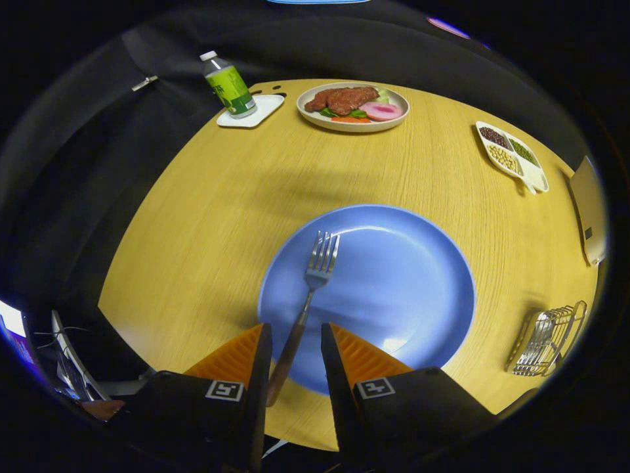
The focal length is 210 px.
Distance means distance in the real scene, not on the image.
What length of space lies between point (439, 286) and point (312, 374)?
0.152 m

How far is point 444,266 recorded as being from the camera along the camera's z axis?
0.183 metres

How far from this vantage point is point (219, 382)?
0.193ft

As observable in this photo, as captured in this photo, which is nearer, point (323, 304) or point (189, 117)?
point (323, 304)

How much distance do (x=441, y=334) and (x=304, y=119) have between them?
1.366 feet

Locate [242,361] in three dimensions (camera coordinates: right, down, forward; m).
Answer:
(-0.035, 0.071, 0.085)

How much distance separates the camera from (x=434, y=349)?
0.150 meters

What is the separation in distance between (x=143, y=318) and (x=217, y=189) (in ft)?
0.840

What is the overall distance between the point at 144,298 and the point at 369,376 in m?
0.323

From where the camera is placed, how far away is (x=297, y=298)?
0.197 meters

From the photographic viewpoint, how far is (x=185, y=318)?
0.213 m

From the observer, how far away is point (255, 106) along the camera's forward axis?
0.373 m

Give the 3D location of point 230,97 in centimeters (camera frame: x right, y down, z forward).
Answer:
(-15.8, -32.1, 31.7)

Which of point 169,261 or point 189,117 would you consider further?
point 189,117

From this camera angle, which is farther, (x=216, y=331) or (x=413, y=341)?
(x=216, y=331)

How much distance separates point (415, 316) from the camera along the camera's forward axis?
174 mm

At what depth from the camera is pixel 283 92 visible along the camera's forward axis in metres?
0.421
